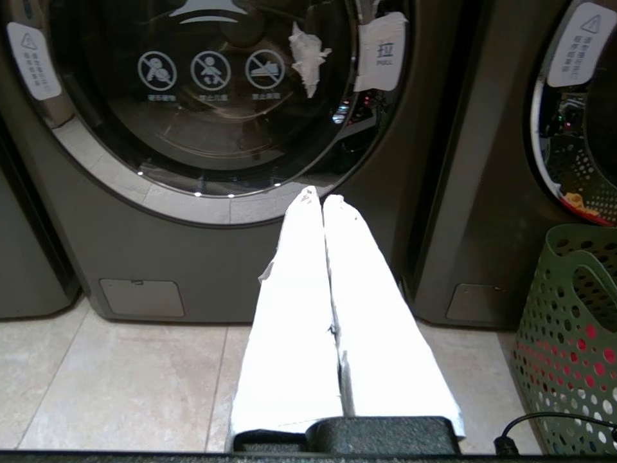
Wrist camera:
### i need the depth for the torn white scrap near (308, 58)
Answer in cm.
57.2 cm

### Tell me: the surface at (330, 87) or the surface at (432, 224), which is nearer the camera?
the surface at (330, 87)

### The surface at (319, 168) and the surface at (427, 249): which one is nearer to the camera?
the surface at (319, 168)

